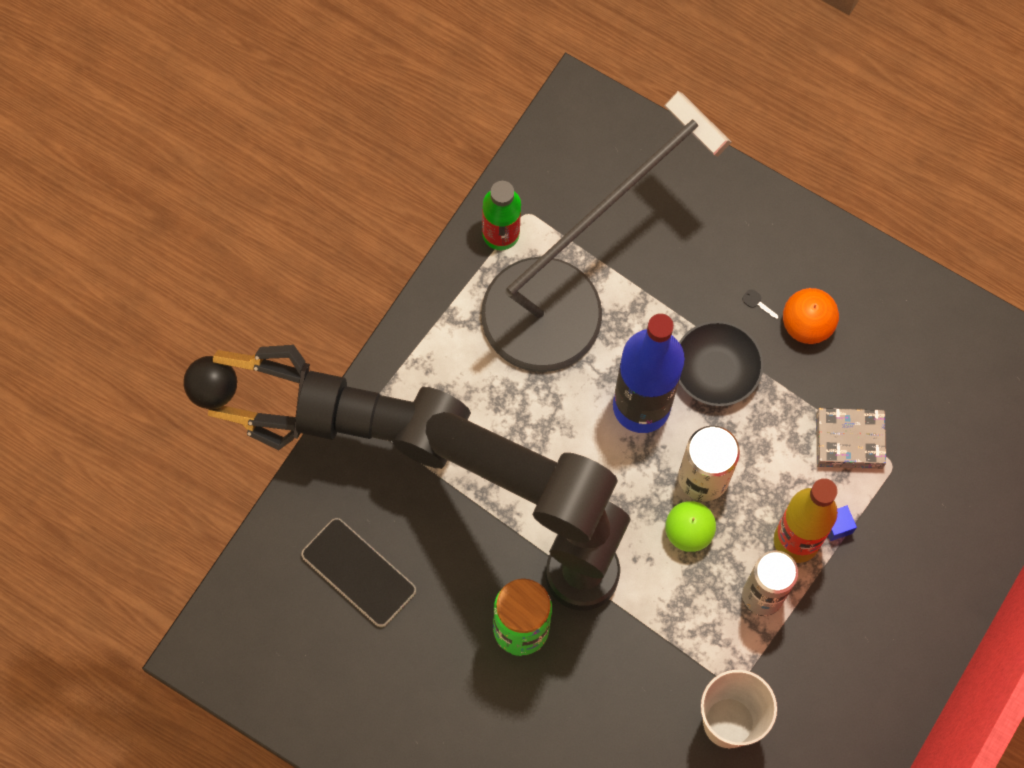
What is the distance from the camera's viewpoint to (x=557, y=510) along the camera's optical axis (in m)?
2.397

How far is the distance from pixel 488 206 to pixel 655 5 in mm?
1274

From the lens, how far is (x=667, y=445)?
9.183 ft

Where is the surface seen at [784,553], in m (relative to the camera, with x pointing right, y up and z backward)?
(0.329, -0.205, -2.620)

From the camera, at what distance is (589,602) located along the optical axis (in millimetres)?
2697

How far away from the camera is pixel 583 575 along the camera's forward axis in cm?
263.0

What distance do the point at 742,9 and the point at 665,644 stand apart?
159.6 centimetres

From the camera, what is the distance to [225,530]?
11.846 ft

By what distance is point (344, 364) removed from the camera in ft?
12.162

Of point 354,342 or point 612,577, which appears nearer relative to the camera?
point 612,577

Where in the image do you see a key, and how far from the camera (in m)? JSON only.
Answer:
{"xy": [755, 301], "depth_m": 2.864}

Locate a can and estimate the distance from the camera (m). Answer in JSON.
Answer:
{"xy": [708, 463], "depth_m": 2.665}

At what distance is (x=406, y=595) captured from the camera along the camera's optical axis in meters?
2.724

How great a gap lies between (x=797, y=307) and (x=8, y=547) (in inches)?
58.60

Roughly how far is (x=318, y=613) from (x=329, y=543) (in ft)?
0.294

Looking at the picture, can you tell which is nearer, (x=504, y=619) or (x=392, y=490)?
(x=504, y=619)

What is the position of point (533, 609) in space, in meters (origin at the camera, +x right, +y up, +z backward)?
(0.026, -0.269, -2.586)

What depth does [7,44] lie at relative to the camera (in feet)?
12.761

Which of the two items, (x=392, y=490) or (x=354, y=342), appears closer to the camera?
(x=392, y=490)
